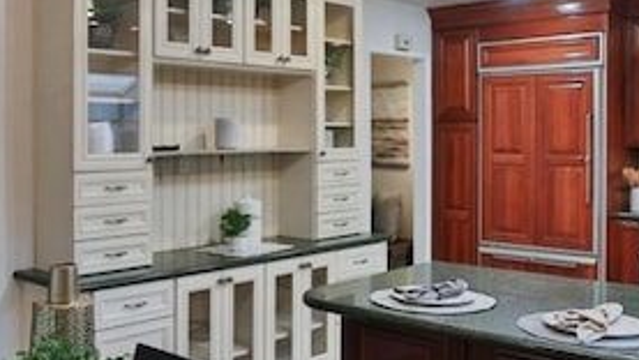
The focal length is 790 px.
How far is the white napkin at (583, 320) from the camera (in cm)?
224.4
